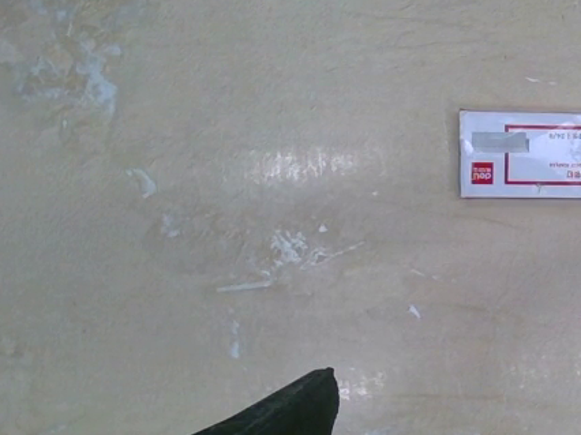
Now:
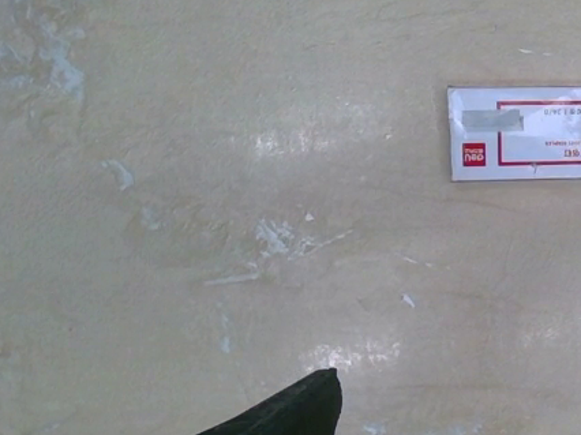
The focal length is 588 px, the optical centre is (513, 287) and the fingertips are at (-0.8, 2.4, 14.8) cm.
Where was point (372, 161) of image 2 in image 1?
[385, 177]
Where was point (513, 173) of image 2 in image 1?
[518, 192]
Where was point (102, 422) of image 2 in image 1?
[109, 424]
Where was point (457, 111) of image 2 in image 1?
[468, 132]
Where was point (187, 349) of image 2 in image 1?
[197, 354]
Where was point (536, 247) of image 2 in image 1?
[538, 263]
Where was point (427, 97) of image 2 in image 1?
[439, 119]
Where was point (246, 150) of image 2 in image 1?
[266, 163]
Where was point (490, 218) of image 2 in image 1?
[494, 234]
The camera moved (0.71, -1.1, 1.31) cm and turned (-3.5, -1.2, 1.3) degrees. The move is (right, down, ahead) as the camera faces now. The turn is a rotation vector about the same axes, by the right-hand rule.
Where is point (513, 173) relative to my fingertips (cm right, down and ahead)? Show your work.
Same point in image 1: (518, 192)
Lens distortion: small
Without the rotation = (518, 192) rotated by (3.5, 1.2, -1.3) degrees = (528, 154)
Shift in y = 154 - 173 = -19 px
Pixels from centre = 154 - 287 = -133 px
Depth = (focal length * move down - pixels from centre * move ahead) / shift = (588 * (-1.1) - (-133) * 1.31) / (-19) = (-646.8 - (-174.23)) / (-19) = -472.57 / (-19) = 24.9 cm
Right of the camera = (x - centre x) * depth / focal length = (513 - 513) * 24.9 / 588 = 0.0 cm
Down from the camera = (y - centre y) * depth / focal length = (173 - 287) * 24.9 / 588 = -4.8 cm
Offset = (right, down, depth) - fingertips = (0.0, -4.8, 24.9) - (-0.8, 2.4, 14.8) = (0.8, -7.2, 10.1) cm
Between the fingers? no
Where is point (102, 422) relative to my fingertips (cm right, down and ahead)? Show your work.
Same point in image 1: (109, 424)
Lens distortion: small
Without the rotation = (109, 424) rotated by (3.5, 1.2, -1.3) degrees = (134, 394)
Shift in x = 134 - 102 = 32 px
Pixels from centre = 134 - 513 = -379 px
Depth = (focal length * move right - pixels from centre * move ahead) / shift = (588 * 0.71 - (-379) * 1.31) / 32 = (417.48 - (-496.49)) / 32 = 913.97 / 32 = 28.6 cm
Right of the camera ~ -20.3 cm
Down from the camera ~ 6.6 cm
Offset = (right, down, depth) - fingertips = (-20.3, 6.6, 28.6) - (-0.8, 2.4, 14.8) = (-19.5, 4.2, 13.8) cm
Between the fingers? no
